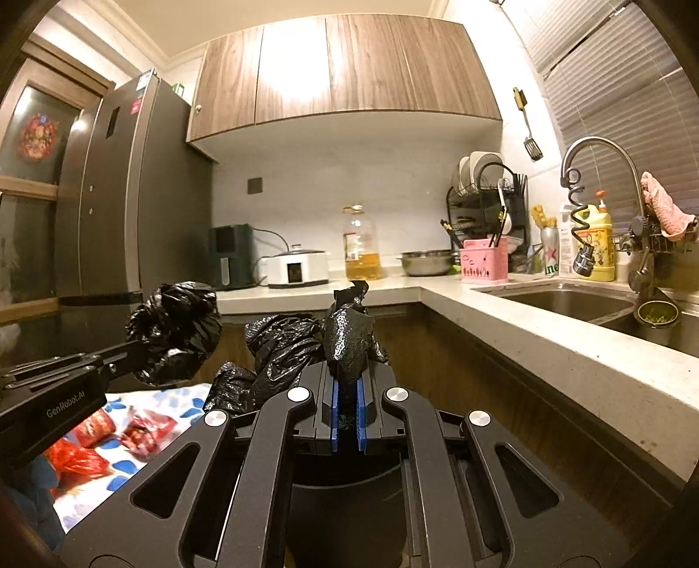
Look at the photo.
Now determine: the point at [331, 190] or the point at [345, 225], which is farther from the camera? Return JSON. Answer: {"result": "point at [331, 190]"}
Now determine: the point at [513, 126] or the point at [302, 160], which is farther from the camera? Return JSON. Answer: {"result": "point at [302, 160]"}
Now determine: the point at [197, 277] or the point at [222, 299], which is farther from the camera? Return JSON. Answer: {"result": "point at [197, 277]"}
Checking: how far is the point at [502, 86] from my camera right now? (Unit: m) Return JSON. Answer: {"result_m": 0.859}
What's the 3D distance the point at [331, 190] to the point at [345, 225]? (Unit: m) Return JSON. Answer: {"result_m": 0.300}
